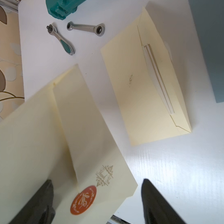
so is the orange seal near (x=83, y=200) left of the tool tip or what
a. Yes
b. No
a.
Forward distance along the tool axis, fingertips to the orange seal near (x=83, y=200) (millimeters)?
13 millimeters
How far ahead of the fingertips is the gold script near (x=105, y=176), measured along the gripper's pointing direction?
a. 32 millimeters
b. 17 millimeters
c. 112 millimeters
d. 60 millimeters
a.
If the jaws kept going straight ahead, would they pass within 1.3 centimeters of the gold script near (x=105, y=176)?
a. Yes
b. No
b.
